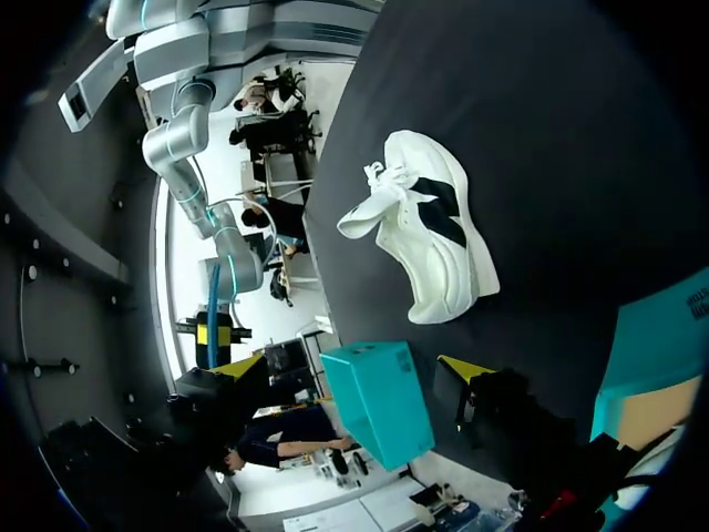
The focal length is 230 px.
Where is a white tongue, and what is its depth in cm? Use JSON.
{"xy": [362, 218], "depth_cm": 25.2}
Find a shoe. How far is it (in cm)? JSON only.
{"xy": [417, 204], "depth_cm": 26.3}
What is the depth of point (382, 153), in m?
0.436
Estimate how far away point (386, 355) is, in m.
0.470
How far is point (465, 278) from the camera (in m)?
0.243
